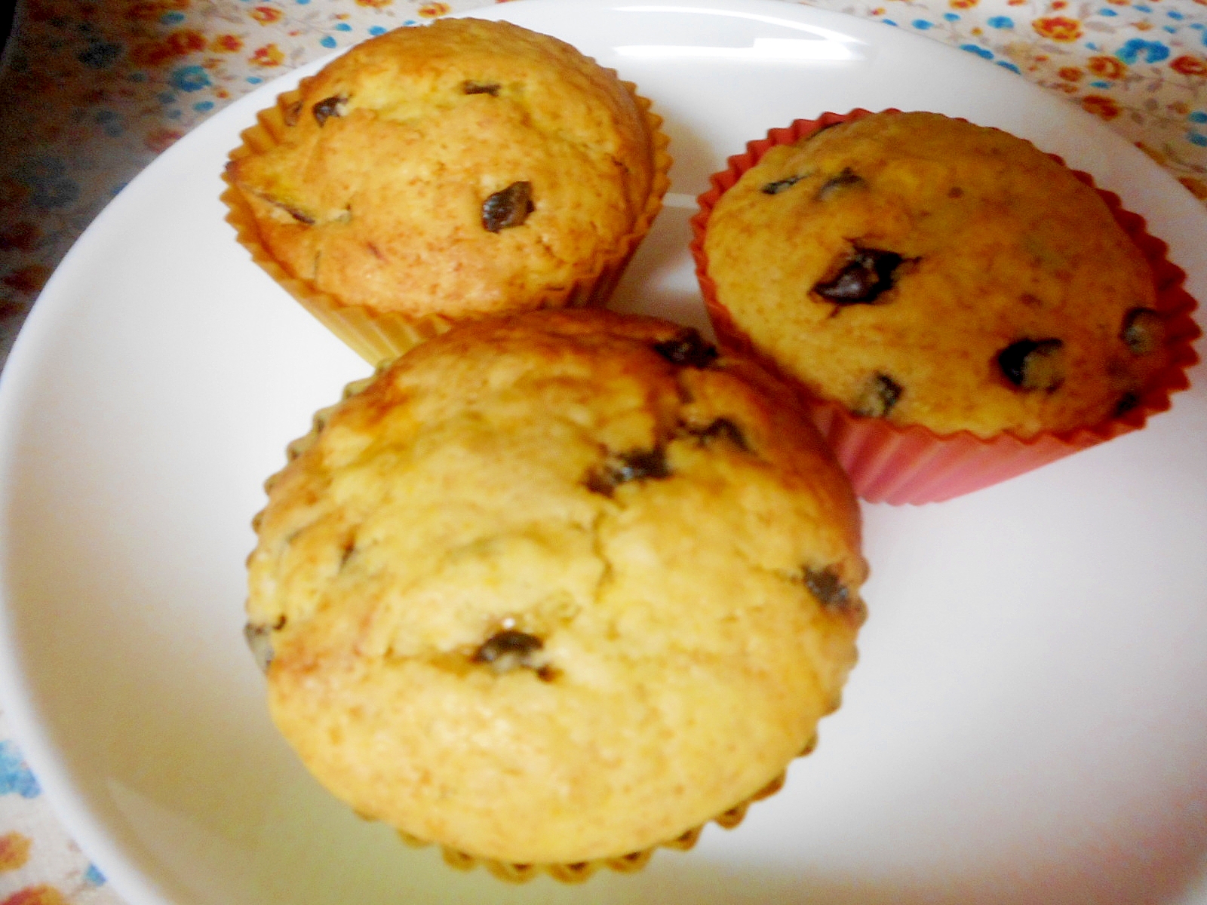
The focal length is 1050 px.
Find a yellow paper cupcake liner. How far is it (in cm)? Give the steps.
Position in the image: (402, 326)
Endpoints: (239, 243), (645, 235)
Size in the image = sqrt((645 - 239)^2 + (243 - 235)^2) = 406 px
Real size: about 6.3 cm
Depth = focal length * real size / size in the image = 1050 * 6.3 / 406 = 16.3 cm
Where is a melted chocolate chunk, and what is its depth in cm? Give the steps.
Position in the image: (861, 277)
Endpoints: (822, 297), (901, 256)
Size in the image = sqrt((901 - 822)^2 + (297 - 256)^2) = 89 px
Real size: about 1.2 cm
Depth = focal length * real size / size in the image = 1050 * 1.2 / 89 = 14.2 cm
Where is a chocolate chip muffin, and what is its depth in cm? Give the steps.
Position in the image: (557, 590)
Endpoints: (257, 643), (856, 532)
Size in the image = sqrt((856 - 257)^2 + (643 - 532)^2) = 609 px
Real size: about 6.9 cm
Depth = focal length * real size / size in the image = 1050 * 6.9 / 609 = 11.9 cm
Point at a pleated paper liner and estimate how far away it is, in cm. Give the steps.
Position in the image: (919, 446)
Endpoints: (712, 323), (1165, 409)
Size in the image = sqrt((1165 - 712)^2 + (409 - 323)^2) = 461 px
Real size: about 6.6 cm
Depth = focal length * real size / size in the image = 1050 * 6.6 / 461 = 15.0 cm
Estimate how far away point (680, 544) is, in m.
0.117
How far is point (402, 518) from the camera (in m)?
0.122
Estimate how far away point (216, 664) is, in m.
0.144
